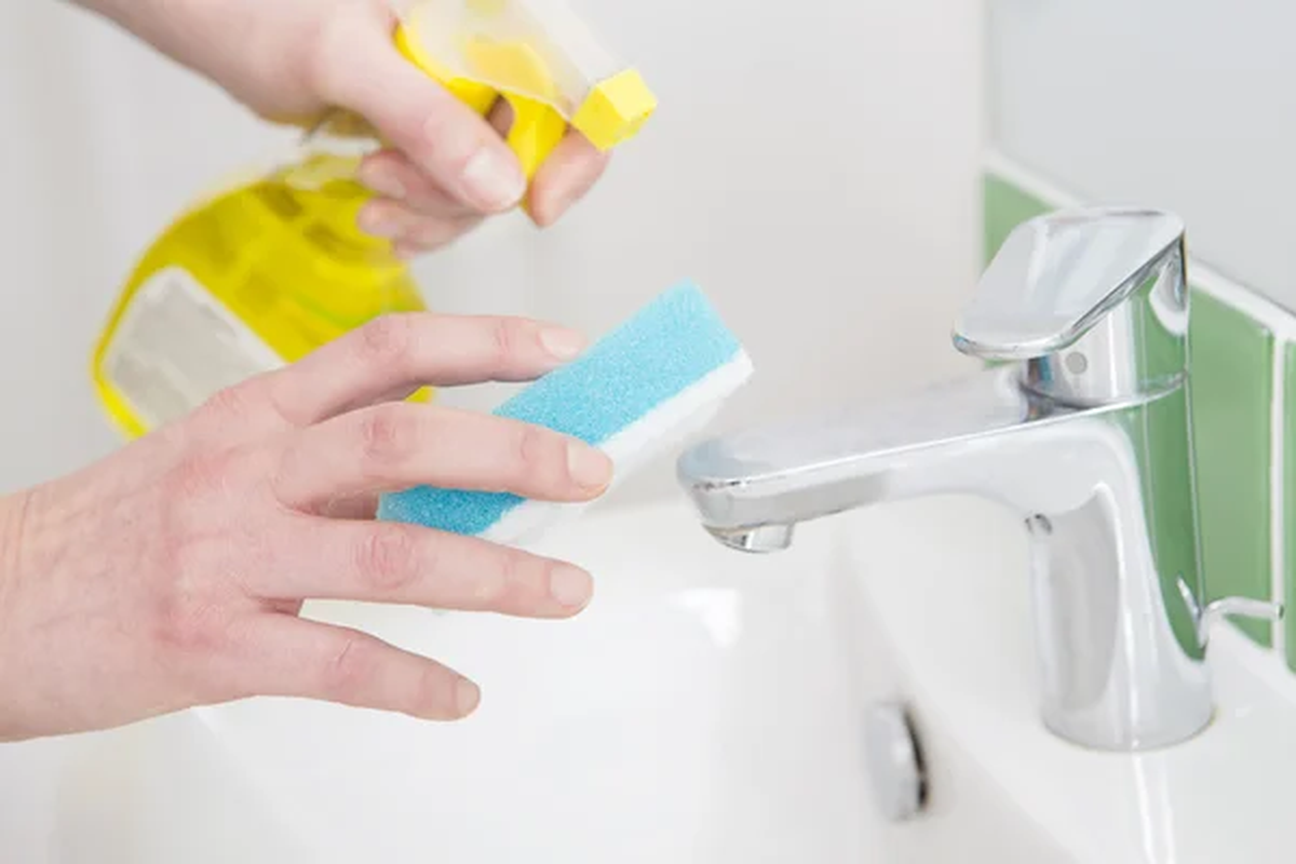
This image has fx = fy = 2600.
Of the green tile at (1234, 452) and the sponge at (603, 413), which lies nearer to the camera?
The sponge

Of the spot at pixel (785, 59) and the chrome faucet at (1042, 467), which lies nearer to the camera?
The chrome faucet at (1042, 467)

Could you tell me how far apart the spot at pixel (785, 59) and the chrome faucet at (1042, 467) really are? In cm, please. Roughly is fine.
Around 31 centimetres

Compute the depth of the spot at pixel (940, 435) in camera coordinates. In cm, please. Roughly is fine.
Around 71 centimetres

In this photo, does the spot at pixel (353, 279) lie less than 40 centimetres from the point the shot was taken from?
No

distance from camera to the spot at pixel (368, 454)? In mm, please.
Around 655 millimetres

